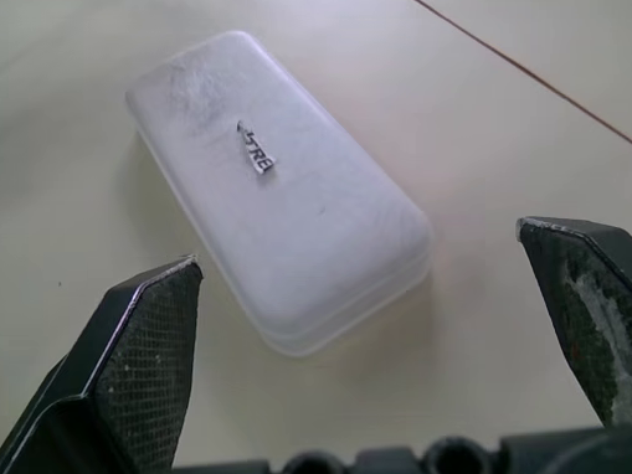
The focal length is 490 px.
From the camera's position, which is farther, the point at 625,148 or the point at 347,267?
the point at 625,148

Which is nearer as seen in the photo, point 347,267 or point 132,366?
point 132,366

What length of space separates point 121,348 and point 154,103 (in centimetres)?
22.0

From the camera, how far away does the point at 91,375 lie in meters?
0.06

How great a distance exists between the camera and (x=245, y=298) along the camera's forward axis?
192 mm

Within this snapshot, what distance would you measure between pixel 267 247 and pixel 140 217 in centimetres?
8.6

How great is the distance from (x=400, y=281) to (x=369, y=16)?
20.3cm

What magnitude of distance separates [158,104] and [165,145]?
31 mm

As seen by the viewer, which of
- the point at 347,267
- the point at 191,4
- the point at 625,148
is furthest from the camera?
the point at 191,4

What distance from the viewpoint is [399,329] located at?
0.21 m

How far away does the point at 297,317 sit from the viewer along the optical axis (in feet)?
0.63

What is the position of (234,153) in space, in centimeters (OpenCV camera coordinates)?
(-3.9, -4.0, 23.3)

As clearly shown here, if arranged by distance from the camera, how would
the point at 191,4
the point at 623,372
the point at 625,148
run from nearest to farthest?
1. the point at 623,372
2. the point at 625,148
3. the point at 191,4

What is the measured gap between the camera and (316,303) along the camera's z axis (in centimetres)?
19.4

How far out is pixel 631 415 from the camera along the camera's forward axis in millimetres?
65

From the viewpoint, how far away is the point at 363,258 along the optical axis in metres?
0.20

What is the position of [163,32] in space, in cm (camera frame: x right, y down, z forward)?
(-10.5, -14.0, 33.6)

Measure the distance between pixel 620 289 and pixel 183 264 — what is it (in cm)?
7.4

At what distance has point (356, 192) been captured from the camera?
0.21 metres

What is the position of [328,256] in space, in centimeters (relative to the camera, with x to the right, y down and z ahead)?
(0.5, 0.8, 19.8)

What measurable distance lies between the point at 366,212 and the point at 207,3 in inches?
9.28

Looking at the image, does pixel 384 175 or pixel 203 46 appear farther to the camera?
pixel 203 46

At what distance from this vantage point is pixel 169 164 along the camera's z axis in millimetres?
237
